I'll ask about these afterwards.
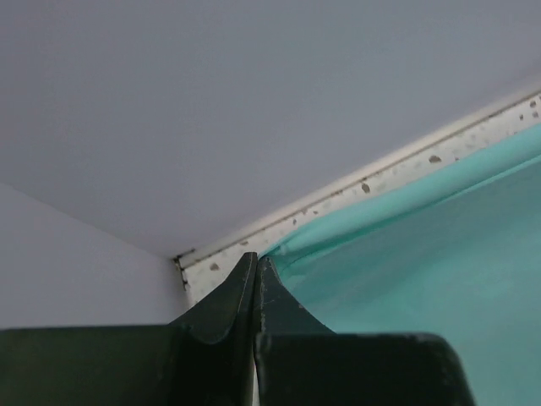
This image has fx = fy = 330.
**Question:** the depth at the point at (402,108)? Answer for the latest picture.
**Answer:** I'd estimate 52.5 cm.

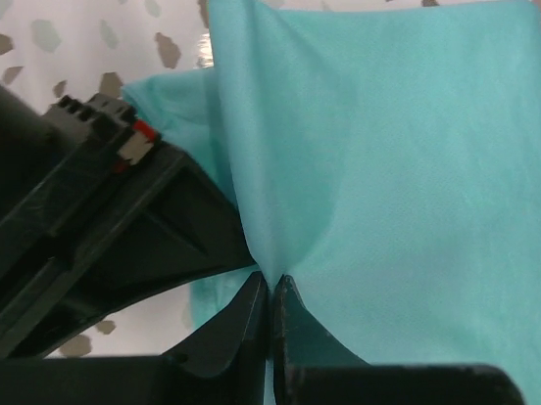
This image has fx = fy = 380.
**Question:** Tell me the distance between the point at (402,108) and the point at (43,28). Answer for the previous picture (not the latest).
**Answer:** Best guess: 47.1 cm.

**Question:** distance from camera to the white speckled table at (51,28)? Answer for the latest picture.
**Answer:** Looks like 22.2 cm.

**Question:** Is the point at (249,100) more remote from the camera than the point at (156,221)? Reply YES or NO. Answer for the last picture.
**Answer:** YES

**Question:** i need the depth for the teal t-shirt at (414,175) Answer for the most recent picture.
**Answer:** It's about 20.8 cm away.

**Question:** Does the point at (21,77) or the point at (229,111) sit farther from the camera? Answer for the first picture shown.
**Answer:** The point at (229,111).

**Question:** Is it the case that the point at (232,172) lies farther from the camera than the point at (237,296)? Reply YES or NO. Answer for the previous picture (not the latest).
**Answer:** YES

